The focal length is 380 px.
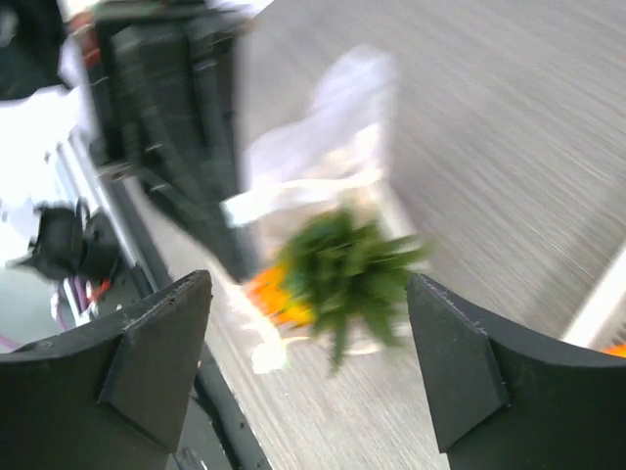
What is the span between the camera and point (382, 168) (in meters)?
0.506

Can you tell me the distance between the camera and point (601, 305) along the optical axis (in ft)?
0.966

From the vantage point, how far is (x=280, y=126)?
1.904ft

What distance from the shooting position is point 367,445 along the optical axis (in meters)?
0.407

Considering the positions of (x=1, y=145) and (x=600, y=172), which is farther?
(x=1, y=145)

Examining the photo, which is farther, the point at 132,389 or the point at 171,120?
the point at 171,120

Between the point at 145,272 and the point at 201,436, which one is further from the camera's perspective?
the point at 145,272

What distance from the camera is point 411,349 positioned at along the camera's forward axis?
423 mm

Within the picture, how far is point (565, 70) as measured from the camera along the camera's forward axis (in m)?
0.474

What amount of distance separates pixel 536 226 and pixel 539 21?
294mm

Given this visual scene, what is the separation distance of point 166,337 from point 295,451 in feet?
1.271

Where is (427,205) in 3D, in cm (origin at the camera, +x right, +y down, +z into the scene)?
(14.0, -3.6, 47.1)

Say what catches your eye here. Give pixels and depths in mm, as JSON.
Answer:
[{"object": "fruit", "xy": [284, 294], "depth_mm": 248}]

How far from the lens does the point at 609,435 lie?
0.052 metres

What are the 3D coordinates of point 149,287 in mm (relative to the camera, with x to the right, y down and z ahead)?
(-245, 78, 566)

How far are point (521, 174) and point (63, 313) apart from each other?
2.231 feet

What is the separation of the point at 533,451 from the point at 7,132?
2.860 ft

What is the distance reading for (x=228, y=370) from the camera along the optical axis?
0.481m
